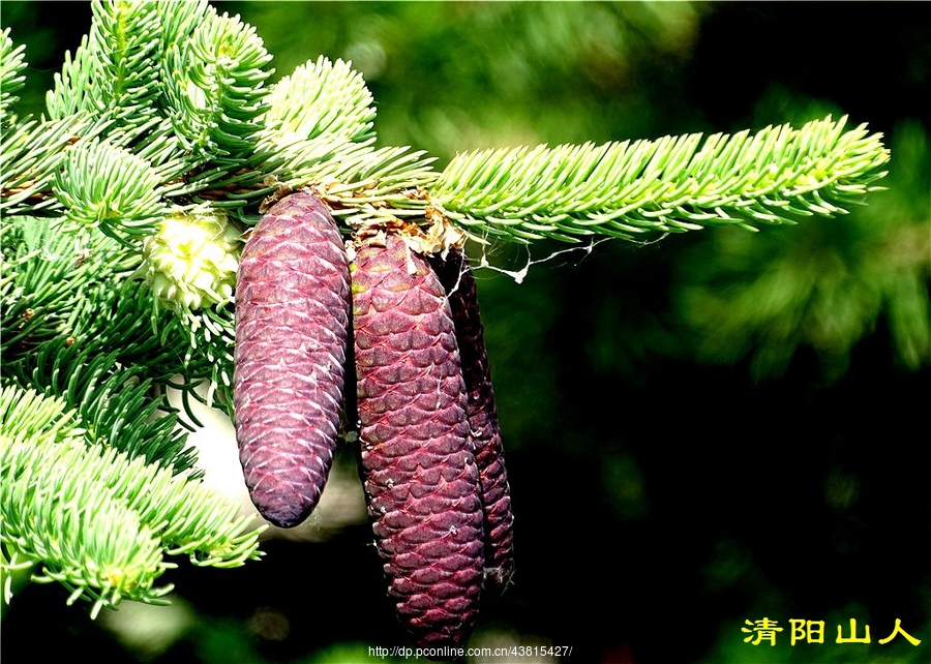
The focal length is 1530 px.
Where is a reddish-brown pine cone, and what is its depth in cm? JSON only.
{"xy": [417, 443], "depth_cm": 31.3}
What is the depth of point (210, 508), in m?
0.283
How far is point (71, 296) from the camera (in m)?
0.365
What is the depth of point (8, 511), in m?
0.279
